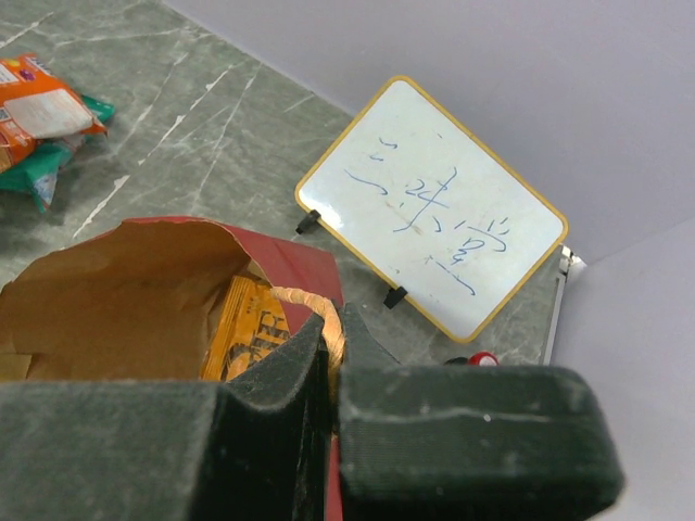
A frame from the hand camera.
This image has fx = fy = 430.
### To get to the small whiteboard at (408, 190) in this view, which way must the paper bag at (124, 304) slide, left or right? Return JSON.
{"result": "right"}

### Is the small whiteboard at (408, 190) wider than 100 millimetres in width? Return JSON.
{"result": true}

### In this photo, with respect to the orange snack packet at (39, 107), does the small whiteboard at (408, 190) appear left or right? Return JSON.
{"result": "right"}

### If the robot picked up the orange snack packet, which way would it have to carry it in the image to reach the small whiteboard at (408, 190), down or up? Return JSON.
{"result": "down"}

